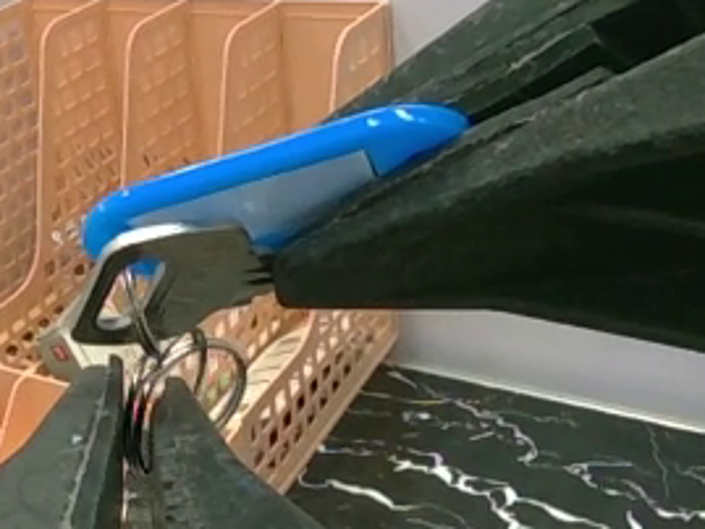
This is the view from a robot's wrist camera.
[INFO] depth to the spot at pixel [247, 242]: 4.9 in.
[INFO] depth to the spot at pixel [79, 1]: 31.9 in.
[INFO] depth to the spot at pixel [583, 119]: 4.3 in.
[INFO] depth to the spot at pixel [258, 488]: 3.9 in.
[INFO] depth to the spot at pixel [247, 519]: 3.6 in.
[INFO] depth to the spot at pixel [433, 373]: 32.6 in.
